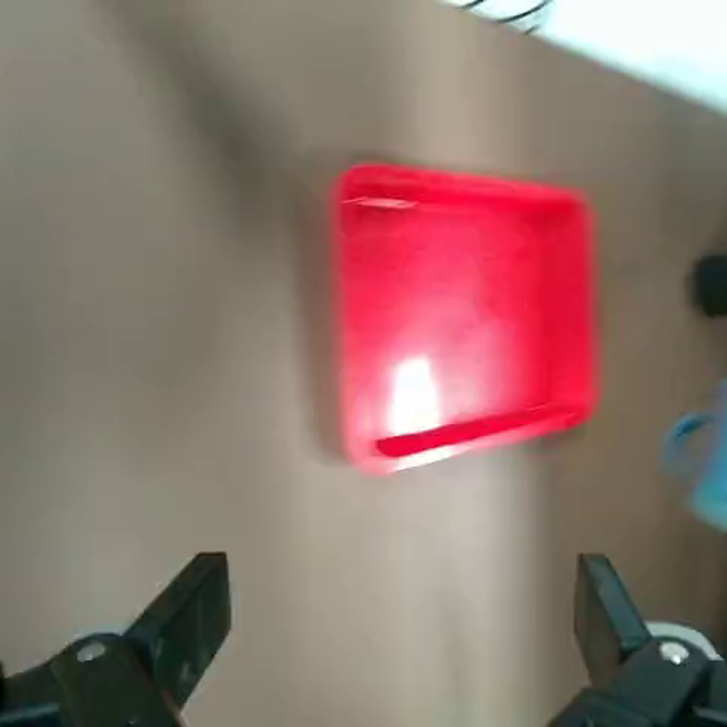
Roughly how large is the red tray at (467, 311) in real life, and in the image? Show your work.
True span ≈ 26.3 cm
Edge pixels: (461, 174), (469, 448)
Apparent span = sqrt((469 - 461)^2 + (448 - 174)^2) = 274 px
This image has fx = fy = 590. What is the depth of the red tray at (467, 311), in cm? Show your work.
Distance from the camera = focal length * true span / apparent span = 590 * 26.3 / 274 = 56.6 cm
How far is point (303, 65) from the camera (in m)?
0.488
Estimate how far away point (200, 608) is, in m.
0.124
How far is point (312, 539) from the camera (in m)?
0.508
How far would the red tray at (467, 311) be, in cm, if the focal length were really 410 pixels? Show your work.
Distance from the camera = focal length * true span / apparent span = 410 * 26.3 / 274 = 39.4 cm
